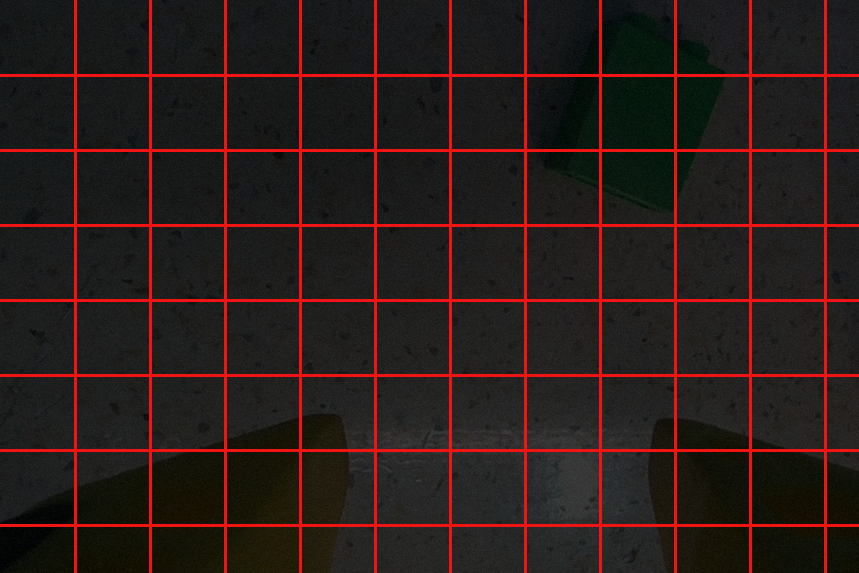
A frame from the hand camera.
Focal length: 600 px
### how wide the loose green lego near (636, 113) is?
34 mm

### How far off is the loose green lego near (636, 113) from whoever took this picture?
143 mm

